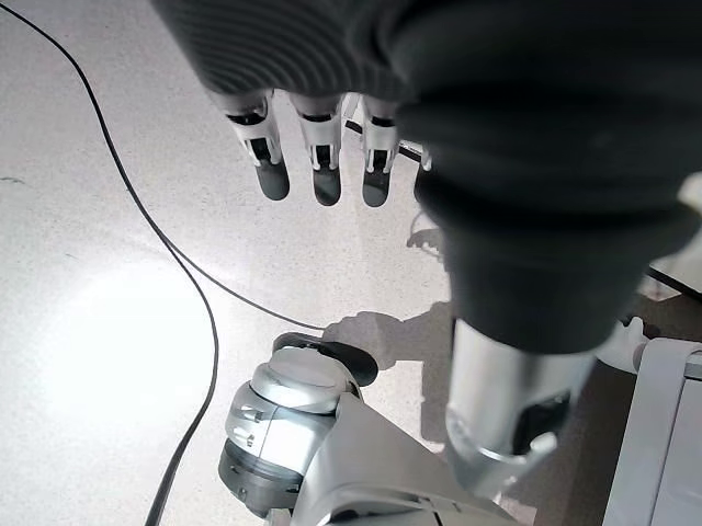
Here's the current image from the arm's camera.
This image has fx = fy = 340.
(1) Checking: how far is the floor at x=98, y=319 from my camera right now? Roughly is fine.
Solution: 24 inches
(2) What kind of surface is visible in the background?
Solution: A pale, speckled floor.
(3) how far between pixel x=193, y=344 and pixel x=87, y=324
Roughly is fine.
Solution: 7 inches
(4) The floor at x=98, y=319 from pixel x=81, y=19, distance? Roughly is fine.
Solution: 22 inches
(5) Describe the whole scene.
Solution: The camera looks down past a robotic hand with dark-tipped fingers and a black ribbed covering. Below it are silver and grey robot parts, with a thin black cable running across a pale floor. A bright patch of light shows on the left, and shadows fall toward the right.
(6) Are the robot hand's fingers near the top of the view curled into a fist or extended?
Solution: The fingers are extended.
